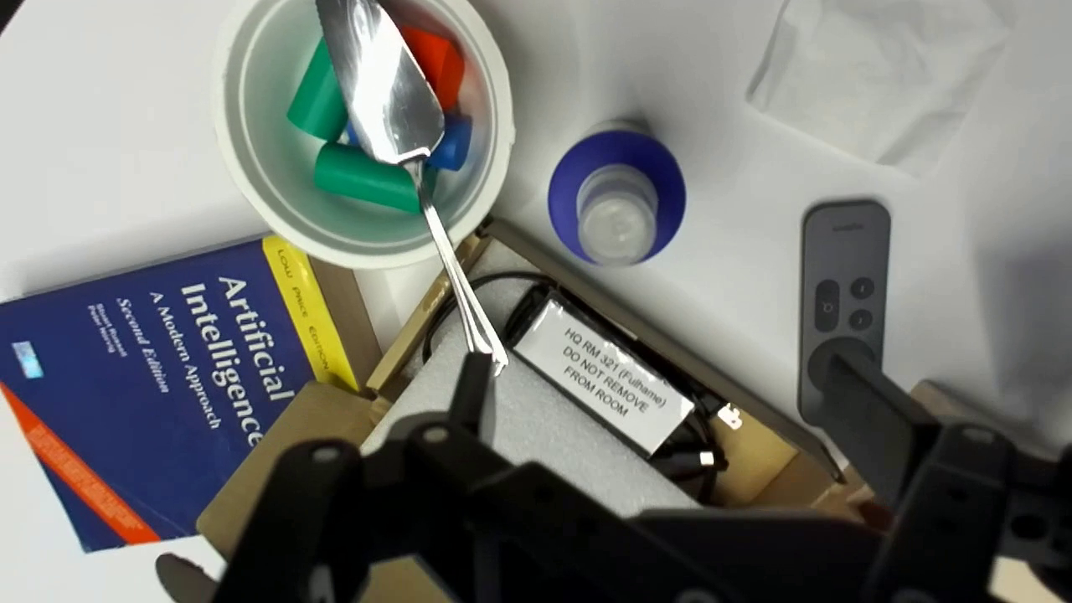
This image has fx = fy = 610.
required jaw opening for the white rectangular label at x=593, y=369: 4.0 centimetres
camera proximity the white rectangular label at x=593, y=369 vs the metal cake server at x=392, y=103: the metal cake server
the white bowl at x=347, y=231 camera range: 33.4 centimetres
